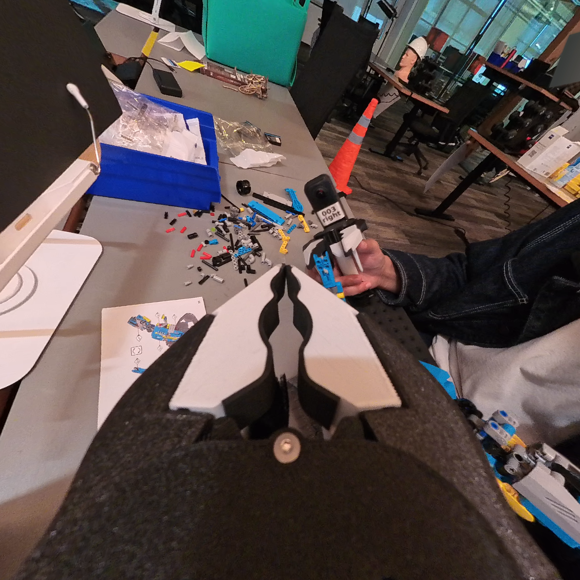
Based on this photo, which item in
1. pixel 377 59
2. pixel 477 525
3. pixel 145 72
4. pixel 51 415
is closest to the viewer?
pixel 477 525

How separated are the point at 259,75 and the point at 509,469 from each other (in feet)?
4.546

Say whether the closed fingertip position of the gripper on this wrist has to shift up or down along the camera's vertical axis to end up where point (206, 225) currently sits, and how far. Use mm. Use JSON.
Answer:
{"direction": "up", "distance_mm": 111}

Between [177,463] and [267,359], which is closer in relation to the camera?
[177,463]

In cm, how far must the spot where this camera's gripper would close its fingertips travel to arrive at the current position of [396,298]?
37.9

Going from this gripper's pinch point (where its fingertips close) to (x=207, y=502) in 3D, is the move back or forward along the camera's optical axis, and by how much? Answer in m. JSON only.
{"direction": "back", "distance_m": 0.109}

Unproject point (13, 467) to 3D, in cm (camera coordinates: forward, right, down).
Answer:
(21.8, -24.8, 15.9)

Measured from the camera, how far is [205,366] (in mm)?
74

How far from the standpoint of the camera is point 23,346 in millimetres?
268

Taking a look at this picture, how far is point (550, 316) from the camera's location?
1.122 ft

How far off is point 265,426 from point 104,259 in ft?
1.093

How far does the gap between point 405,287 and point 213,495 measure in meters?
0.454

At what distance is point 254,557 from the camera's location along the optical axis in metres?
0.038

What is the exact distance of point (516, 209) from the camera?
379.4 centimetres

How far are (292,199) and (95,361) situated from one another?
0.505m

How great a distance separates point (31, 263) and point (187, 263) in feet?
0.626

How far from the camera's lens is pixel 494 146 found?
5.887ft

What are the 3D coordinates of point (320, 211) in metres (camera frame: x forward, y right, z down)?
(0.410, 0.051, -0.132)

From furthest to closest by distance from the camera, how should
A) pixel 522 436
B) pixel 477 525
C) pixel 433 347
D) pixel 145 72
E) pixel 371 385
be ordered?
pixel 145 72
pixel 433 347
pixel 522 436
pixel 371 385
pixel 477 525

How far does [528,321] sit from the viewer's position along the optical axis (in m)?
0.358

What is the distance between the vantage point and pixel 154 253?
0.398 meters

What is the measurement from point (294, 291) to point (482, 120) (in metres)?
5.722

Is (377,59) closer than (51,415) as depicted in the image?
No

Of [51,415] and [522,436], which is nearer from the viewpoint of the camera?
[51,415]

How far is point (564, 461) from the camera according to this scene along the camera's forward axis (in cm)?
17.0

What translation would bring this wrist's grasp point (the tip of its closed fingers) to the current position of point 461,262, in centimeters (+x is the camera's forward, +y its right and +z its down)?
(37.7, 37.3, -4.5)

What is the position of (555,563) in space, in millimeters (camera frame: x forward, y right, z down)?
(288, 314, 323)
